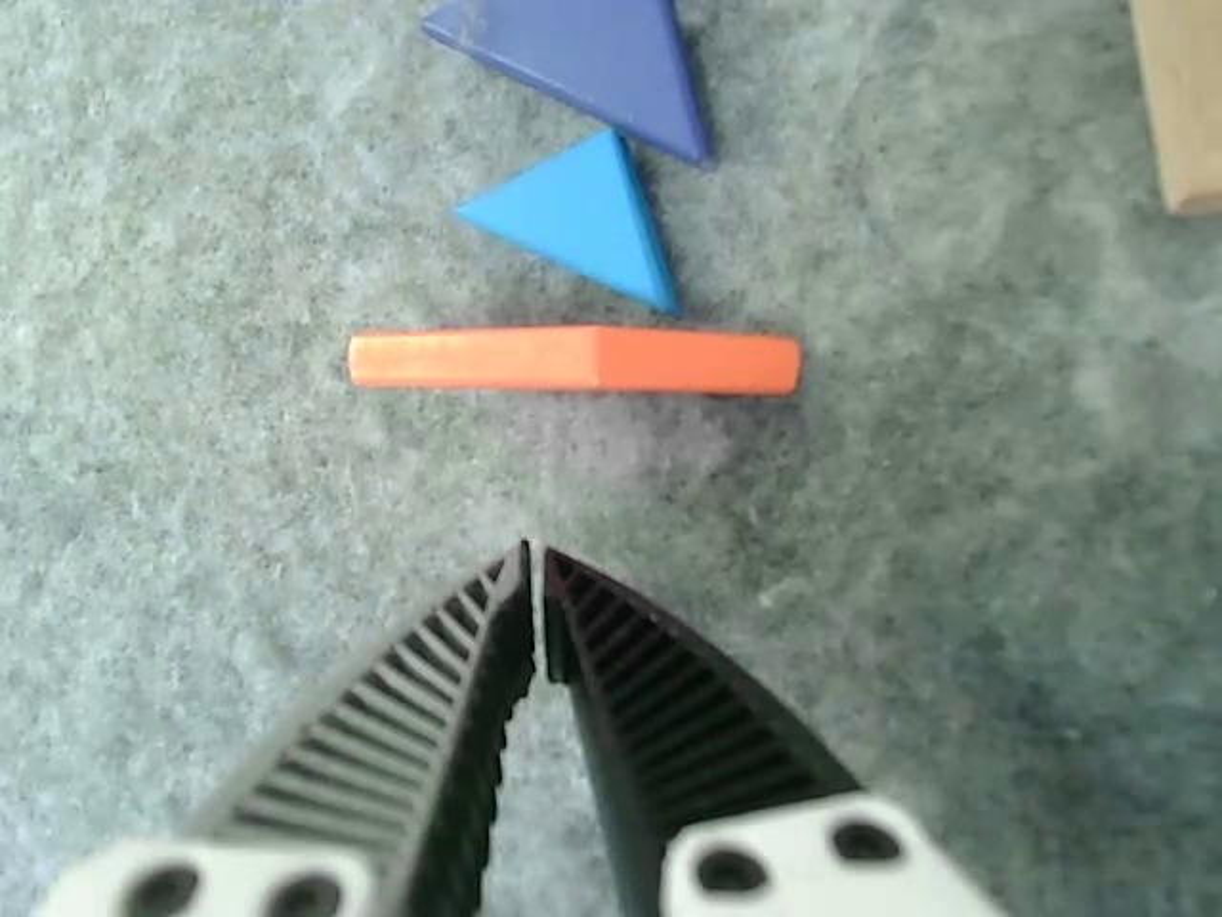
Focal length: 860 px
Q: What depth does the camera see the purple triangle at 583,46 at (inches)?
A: 6.5 in
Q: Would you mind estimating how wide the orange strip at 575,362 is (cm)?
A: 1.0 cm
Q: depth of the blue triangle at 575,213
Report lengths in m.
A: 0.166 m
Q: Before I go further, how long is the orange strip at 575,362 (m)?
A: 0.084 m
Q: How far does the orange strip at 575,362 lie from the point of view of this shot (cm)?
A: 13.7 cm
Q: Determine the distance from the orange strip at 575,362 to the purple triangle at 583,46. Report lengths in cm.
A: 7.0 cm
